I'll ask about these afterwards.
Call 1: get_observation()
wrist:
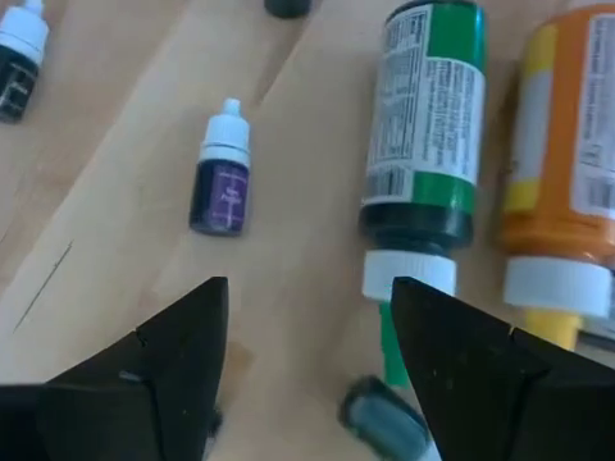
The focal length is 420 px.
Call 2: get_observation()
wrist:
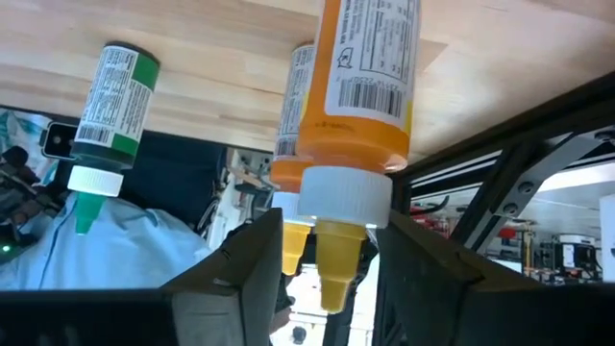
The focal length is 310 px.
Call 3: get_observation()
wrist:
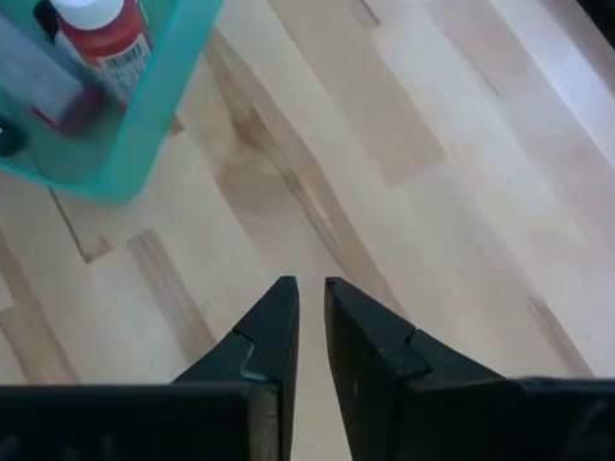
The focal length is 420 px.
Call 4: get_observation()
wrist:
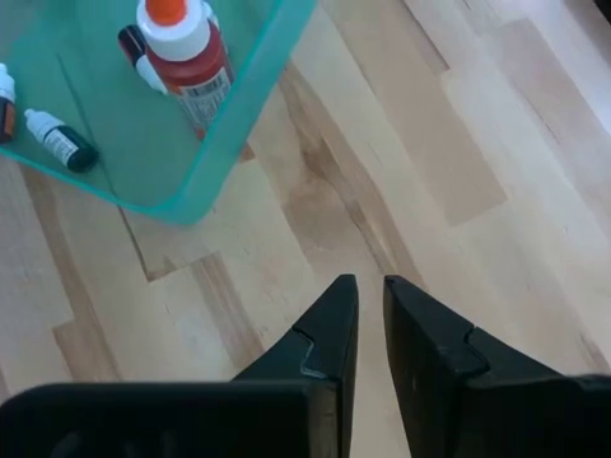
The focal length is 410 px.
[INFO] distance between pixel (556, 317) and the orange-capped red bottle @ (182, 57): 244 millimetres.
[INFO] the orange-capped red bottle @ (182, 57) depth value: 180 millimetres.
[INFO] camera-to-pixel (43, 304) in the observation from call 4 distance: 246 millimetres.
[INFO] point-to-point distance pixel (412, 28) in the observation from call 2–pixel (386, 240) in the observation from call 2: 69 millimetres.
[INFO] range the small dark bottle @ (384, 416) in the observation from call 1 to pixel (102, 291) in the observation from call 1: 104 millimetres.
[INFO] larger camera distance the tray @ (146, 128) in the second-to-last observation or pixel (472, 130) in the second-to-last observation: Pixel (472, 130) in the second-to-last observation.
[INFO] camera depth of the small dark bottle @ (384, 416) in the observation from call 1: 127 millimetres.
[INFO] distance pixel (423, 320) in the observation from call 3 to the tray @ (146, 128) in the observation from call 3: 186 millimetres.
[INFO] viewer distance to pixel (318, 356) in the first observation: 145 millimetres.
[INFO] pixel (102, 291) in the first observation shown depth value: 145 millimetres.
